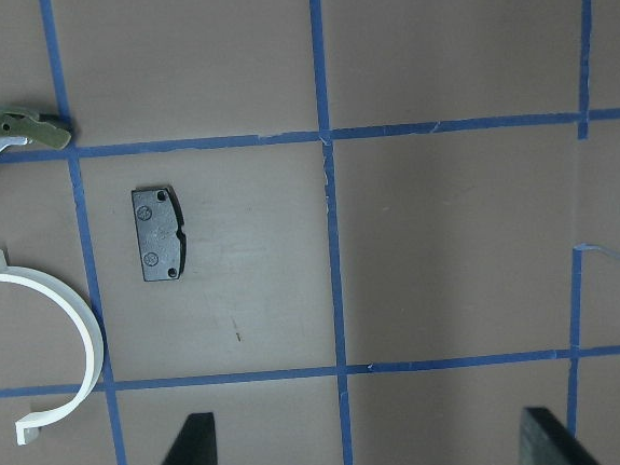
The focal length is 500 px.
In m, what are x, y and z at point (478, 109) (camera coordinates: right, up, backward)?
(0.157, 0.115, -0.464)

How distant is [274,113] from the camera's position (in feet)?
1.534

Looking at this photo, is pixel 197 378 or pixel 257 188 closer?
pixel 257 188

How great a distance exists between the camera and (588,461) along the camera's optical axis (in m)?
0.111

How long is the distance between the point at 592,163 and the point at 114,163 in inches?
17.87

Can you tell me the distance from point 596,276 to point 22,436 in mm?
599

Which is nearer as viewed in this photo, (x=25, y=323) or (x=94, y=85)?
(x=94, y=85)

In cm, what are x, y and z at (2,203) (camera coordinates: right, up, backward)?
(-29.4, 2.8, -48.7)

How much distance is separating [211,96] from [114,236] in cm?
16.5

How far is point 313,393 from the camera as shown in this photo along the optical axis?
1.700 ft

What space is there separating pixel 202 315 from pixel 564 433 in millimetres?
420

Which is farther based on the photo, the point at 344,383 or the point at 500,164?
the point at 344,383

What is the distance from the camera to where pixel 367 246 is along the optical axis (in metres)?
0.489

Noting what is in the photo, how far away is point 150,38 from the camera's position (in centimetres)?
45.7

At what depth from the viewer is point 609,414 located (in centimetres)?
51.8

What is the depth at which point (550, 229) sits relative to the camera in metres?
0.483

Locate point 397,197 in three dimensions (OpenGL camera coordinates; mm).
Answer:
(84, 33, -480)

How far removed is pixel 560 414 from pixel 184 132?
480 millimetres

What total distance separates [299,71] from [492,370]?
0.355 m

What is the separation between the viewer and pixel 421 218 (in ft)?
1.586

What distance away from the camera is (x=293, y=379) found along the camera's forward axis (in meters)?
0.516
